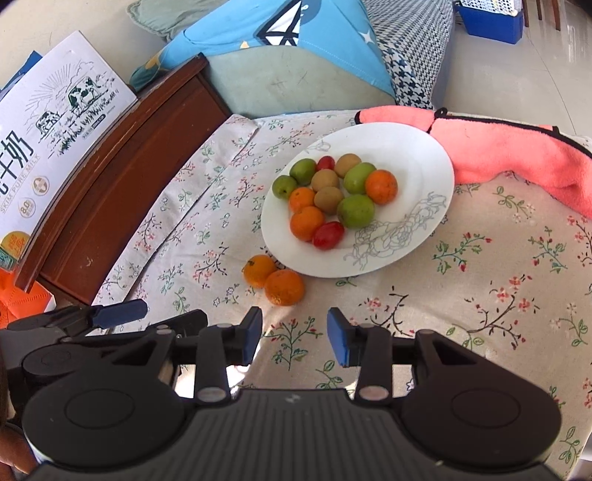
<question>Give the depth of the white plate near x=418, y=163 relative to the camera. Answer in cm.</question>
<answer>around 24.6 cm</answer>
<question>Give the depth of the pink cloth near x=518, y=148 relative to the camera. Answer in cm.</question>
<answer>around 16.8 cm</answer>
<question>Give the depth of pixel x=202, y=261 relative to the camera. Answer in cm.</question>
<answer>around 32.6 cm</answer>
